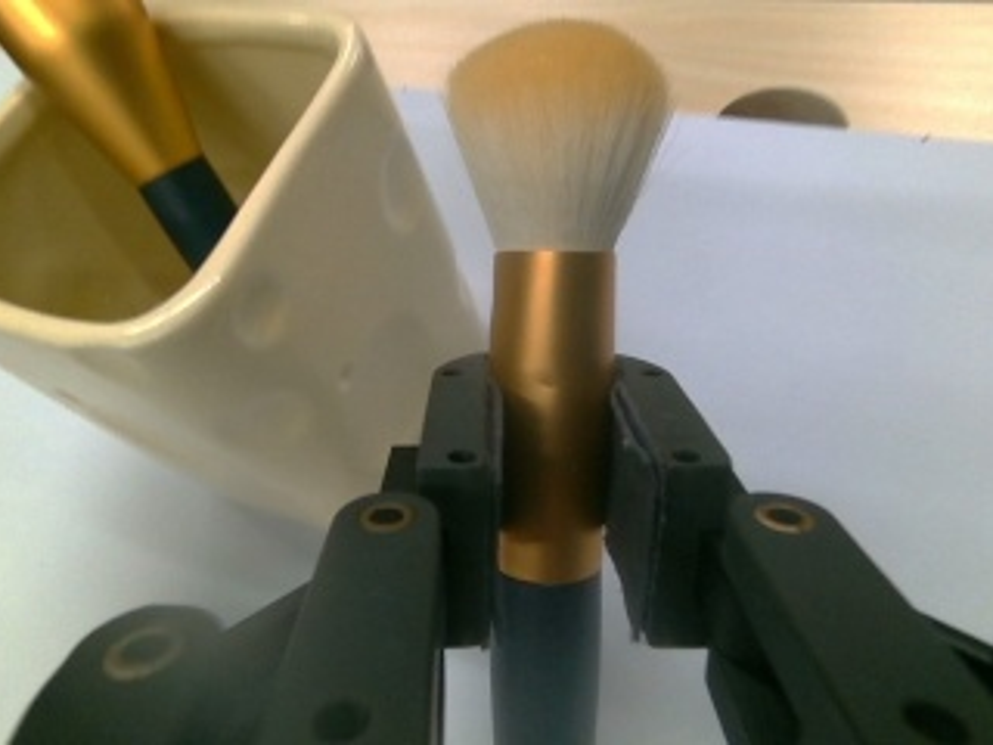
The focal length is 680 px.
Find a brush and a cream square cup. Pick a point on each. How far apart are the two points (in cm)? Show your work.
Brush: at (82, 45), depth ≈ 13.1 cm
Cream square cup: at (256, 364), depth ≈ 11.6 cm
Difference in the image plane ≈ 7.4 cm
Depth difference = 13.1 − 11.6 = 1.5 cm
Straight-line distance = √(difference in the image plane² + depth difference²) = √(7.4² + 1.5²) = 7.6 cm
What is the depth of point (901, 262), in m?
0.20
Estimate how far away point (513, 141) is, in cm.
7.4
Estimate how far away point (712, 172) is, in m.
0.23
